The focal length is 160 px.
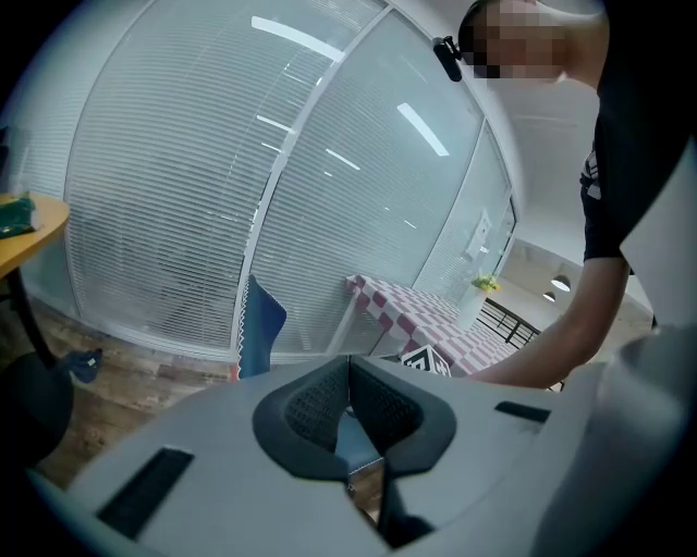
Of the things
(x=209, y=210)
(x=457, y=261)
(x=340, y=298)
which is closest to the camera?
(x=209, y=210)

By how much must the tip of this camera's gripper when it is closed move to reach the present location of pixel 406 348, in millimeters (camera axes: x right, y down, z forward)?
(210, 233, 484)

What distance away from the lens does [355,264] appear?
0.943 meters

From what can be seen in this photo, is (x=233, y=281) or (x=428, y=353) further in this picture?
(x=233, y=281)

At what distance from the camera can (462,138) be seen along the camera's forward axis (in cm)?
88.7

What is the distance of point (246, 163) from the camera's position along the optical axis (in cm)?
50.5

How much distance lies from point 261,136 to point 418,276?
1303 mm

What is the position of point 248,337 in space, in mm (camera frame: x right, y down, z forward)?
(-113, 69, 159)

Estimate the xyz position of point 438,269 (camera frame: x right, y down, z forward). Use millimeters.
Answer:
(768, -56, 1350)

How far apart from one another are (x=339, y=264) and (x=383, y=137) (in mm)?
720

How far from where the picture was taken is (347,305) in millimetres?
1048

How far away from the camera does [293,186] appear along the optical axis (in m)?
0.628

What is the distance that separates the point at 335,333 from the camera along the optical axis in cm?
105.6

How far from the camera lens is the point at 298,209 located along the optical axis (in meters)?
0.680

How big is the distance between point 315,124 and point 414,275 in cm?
114.3

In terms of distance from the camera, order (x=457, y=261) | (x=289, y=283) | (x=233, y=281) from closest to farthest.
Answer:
(x=233, y=281)
(x=289, y=283)
(x=457, y=261)

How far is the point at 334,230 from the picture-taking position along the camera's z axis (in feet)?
2.621

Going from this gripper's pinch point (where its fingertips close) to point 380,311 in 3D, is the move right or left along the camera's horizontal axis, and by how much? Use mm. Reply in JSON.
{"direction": "right", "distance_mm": 130}

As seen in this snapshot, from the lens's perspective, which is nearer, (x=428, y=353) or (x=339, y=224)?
(x=428, y=353)

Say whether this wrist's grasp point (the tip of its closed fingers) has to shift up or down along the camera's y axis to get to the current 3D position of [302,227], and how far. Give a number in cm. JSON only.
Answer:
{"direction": "up", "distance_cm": 27.3}

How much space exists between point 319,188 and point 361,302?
0.603 m

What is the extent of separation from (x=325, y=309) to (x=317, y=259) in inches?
13.01

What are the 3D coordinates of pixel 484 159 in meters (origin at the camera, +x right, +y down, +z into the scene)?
(1.229, -1.079, 1.079)

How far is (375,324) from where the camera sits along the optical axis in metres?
1.286

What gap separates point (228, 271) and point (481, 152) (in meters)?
2.082

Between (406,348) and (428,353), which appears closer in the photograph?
(428,353)

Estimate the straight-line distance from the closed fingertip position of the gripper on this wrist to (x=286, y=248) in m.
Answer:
0.713
